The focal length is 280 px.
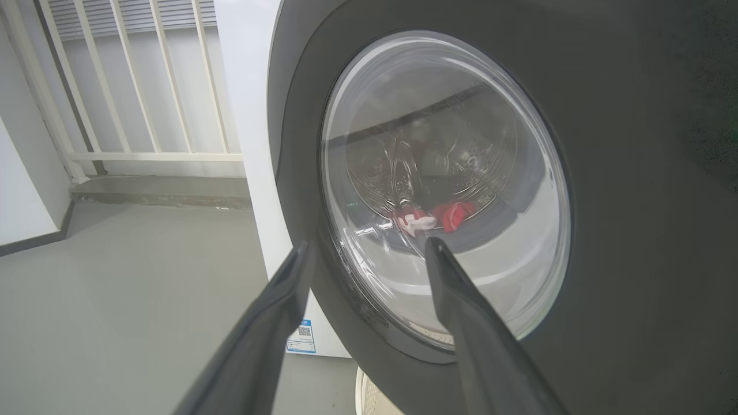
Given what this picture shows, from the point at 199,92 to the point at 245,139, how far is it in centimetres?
103.7

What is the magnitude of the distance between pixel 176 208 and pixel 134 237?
269 mm

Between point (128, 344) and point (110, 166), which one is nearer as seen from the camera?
point (128, 344)

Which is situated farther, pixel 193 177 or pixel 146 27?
pixel 193 177

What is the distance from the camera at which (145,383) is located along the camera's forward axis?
61.3cm

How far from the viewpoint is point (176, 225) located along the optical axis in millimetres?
1285

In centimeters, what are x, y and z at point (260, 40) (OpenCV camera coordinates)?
(-14.7, -24.5, 36.5)

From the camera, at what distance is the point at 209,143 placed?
129.7 centimetres

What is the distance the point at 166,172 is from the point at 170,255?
0.614m

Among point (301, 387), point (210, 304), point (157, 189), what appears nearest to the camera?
point (301, 387)

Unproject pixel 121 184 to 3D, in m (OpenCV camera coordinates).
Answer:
(-1.309, -0.202, 1.425)

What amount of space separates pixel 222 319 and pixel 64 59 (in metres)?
1.393

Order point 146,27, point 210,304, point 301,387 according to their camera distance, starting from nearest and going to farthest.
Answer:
1. point 301,387
2. point 210,304
3. point 146,27

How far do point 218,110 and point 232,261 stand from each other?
669 millimetres

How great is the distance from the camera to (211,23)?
1036 millimetres

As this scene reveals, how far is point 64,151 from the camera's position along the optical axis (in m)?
1.300

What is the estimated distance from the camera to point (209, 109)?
1.222 meters

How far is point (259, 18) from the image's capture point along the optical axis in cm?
35.3

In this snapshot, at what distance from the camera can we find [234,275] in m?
0.960

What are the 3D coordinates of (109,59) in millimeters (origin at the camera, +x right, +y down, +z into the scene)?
(-1121, -703, 1128)

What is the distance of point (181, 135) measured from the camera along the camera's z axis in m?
1.284

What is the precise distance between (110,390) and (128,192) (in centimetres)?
112.5

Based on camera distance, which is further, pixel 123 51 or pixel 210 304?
pixel 123 51
